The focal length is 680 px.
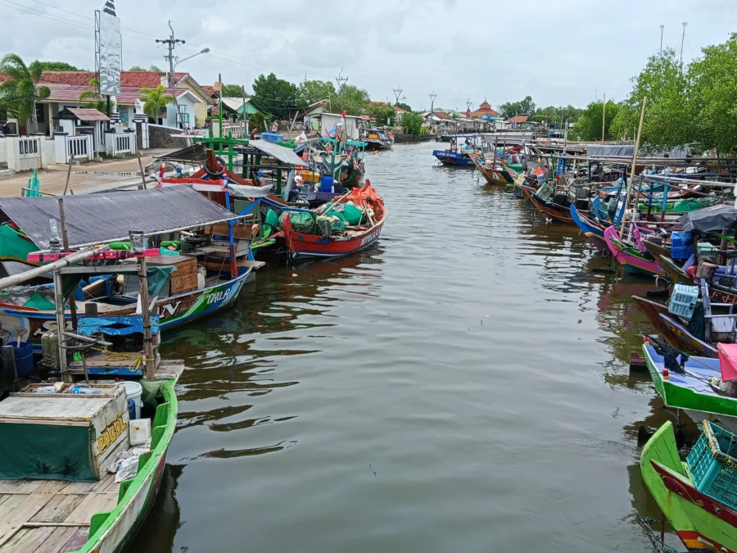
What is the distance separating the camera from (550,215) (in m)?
29.3

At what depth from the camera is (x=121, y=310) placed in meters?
11.5

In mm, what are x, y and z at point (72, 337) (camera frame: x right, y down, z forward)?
(-3837, 786, 8859)

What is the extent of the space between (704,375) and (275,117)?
7202 cm

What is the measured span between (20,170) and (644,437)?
2603cm

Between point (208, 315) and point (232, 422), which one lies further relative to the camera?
point (208, 315)

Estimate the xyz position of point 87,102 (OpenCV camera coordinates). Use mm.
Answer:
(-16026, -9902, 38925)

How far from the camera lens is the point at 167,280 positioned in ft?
42.5

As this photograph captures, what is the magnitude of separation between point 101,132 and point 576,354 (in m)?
30.2

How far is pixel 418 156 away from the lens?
7107 centimetres

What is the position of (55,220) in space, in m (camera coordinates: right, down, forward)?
(-5.06, -0.90, 11.04)

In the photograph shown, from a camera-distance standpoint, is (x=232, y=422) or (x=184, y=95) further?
(x=184, y=95)

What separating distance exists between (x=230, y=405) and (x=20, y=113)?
29.5 metres

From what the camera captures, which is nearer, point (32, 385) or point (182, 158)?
point (32, 385)

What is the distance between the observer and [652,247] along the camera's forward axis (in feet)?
55.0

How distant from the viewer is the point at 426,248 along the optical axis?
76.6ft

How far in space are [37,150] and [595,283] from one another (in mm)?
23371

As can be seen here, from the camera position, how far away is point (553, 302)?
16.8 meters

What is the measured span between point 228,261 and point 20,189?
10833mm

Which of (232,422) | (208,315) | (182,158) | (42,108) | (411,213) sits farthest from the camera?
(42,108)

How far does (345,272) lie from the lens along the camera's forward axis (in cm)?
1957

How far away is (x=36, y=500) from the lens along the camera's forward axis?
6.78m

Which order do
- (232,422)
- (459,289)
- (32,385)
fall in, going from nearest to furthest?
(32,385), (232,422), (459,289)
